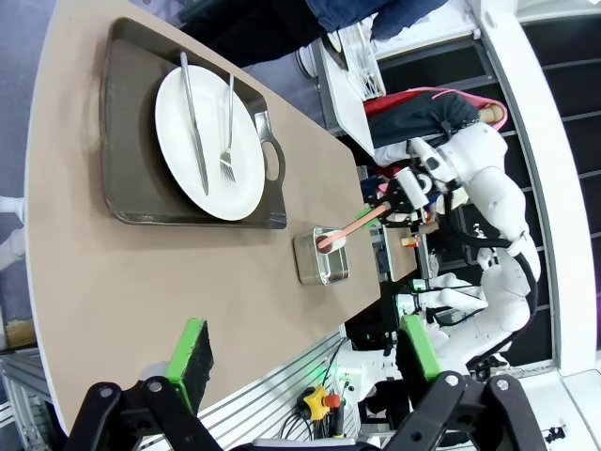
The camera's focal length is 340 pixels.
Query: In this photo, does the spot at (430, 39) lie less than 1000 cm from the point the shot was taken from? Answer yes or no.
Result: Yes
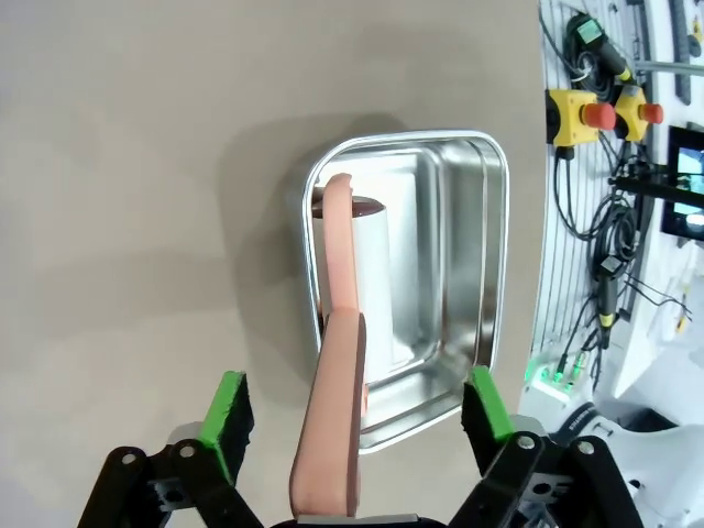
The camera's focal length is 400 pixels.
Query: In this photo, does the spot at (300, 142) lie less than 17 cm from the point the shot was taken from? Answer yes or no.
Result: No
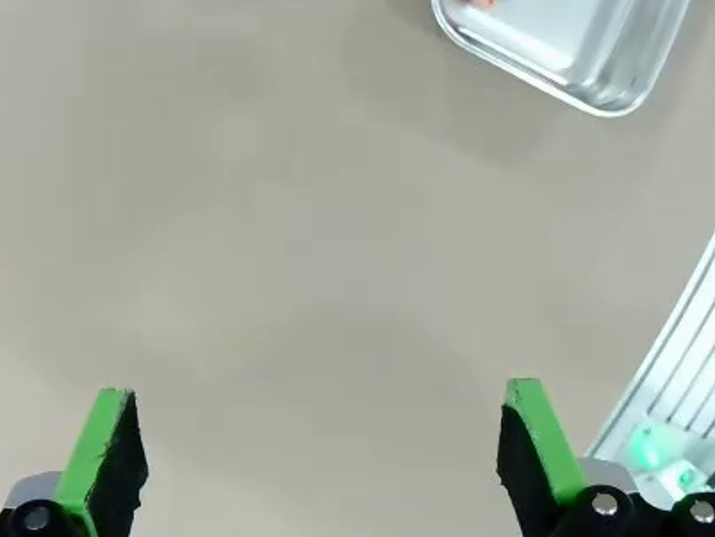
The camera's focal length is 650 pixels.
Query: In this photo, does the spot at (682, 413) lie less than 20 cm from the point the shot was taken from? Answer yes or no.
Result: No
